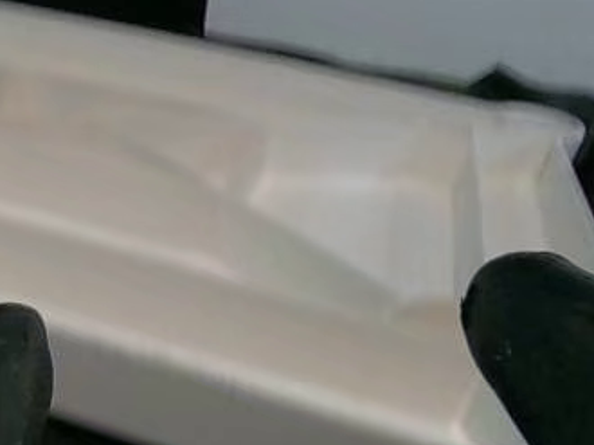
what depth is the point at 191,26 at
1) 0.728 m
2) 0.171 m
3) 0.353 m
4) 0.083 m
1
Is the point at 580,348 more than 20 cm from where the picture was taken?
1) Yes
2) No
2
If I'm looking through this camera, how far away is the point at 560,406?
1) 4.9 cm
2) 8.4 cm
2
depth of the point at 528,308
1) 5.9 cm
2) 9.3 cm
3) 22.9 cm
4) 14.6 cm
2
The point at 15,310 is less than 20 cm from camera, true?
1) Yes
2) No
1
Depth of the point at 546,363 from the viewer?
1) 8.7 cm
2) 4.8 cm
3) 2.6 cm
1
